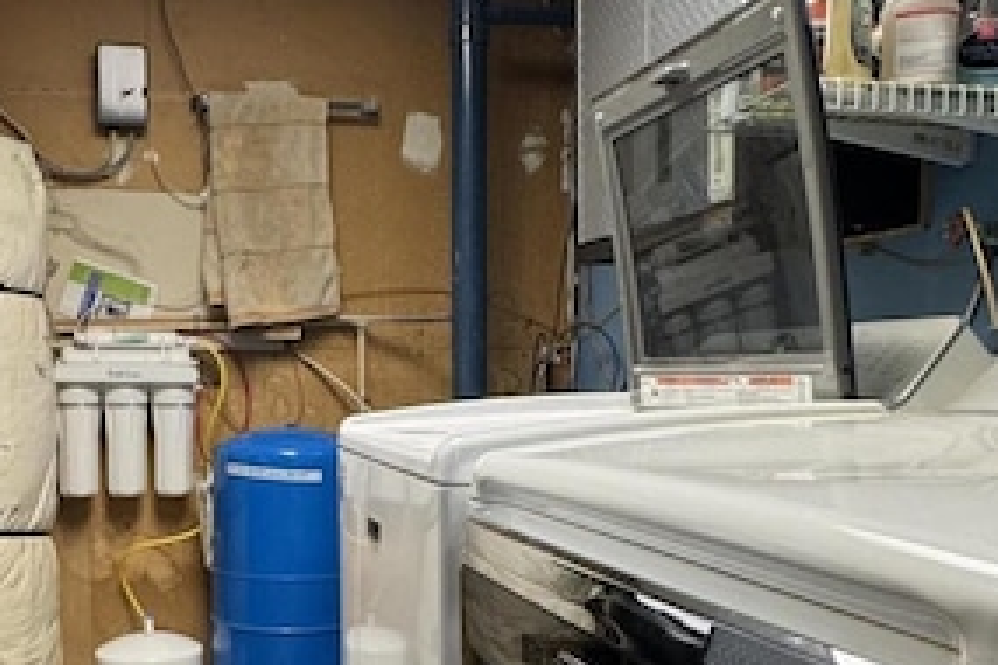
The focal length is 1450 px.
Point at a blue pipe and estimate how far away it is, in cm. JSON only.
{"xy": [474, 141], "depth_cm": 309.4}
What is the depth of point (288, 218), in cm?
317.9
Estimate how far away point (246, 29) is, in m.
3.182
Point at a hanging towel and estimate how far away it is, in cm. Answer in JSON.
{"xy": [271, 204], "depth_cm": 317.1}
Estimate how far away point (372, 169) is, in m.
3.271
